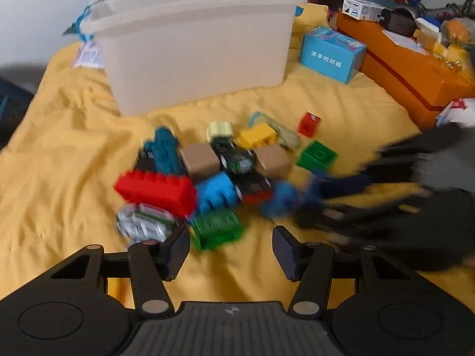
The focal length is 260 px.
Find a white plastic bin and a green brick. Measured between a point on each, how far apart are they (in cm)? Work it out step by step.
White plastic bin: at (193, 43), depth ~ 26.2 cm
Green brick: at (216, 228), depth ~ 19.1 cm
Offset across the image ~ 19.2 cm
Depth offset = 26.2 - 19.1 = 7.1 cm
Distance = sqrt(offset across the image**2 + depth offset**2) = sqrt(19.2**2 + 7.1**2) = 20.5 cm
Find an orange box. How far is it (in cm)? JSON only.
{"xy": [411, 74], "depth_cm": 31.0}
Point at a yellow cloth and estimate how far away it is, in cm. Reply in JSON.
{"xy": [59, 143], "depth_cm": 26.9}
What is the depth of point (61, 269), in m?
0.071
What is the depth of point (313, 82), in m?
0.370
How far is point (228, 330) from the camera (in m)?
0.052
